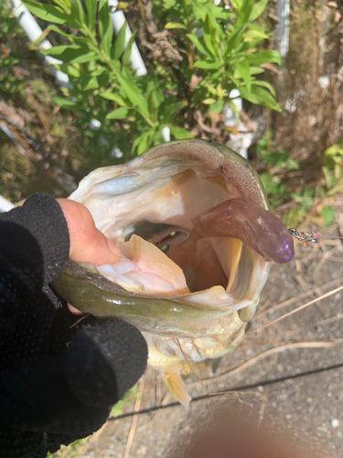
**Question:** For my depth test, please say which of the green leaf at (70, 54) and pixel (54, 370) is the farther object.
**Answer:** The green leaf at (70, 54)

**Question:** farther from camera: pixel (16, 12) or pixel (142, 211)?
**Answer:** Pixel (16, 12)

**Question:** For this image, determine the depth of pixel (222, 46).
**Answer:** 550 mm

**Question:** Estimate, in the real 3D scene, the distance from the green leaf at (70, 54) to pixel (142, 211).
**Answer:** 212 mm

**Question:** Work out how far pixel (16, 12) is from pixel (222, 46).
**Answer:** 371 mm

